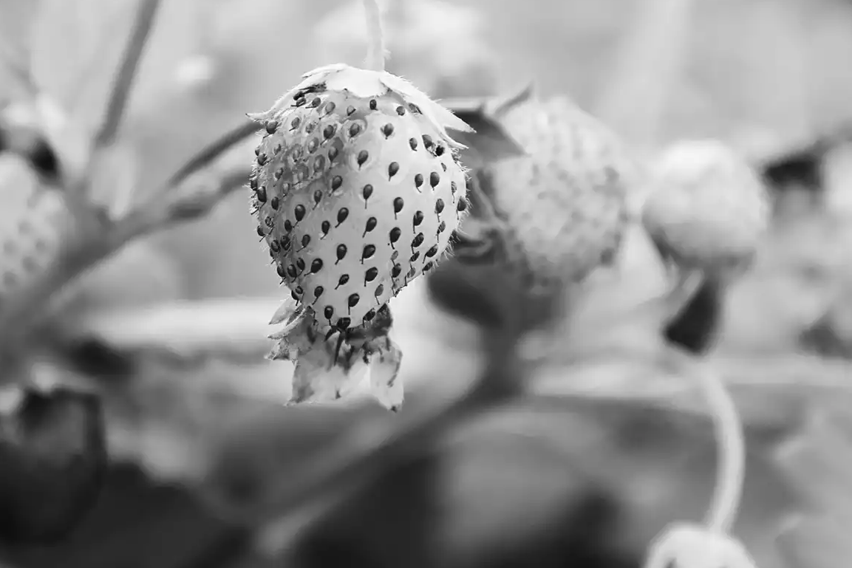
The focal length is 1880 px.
Q: Could you check if the spot at (338, 246) is closer to the camera than 0.25 m?
A: Yes
Q: how far is the unripe strawberry at (354, 219) from the blurred strawberry at (536, 216) in real life
In metres, please.
A: 0.020 m
Q: Tell me whether the spot at (689, 261) is closer to the camera than the unripe strawberry at (354, 219).
A: No
Q: Verify: the spot at (604, 521) has smaller depth from the camera than the spot at (711, 235).
A: No
Q: Is distance camera to the blurred strawberry at (536, 216) smaller than 0.25 m?
A: Yes
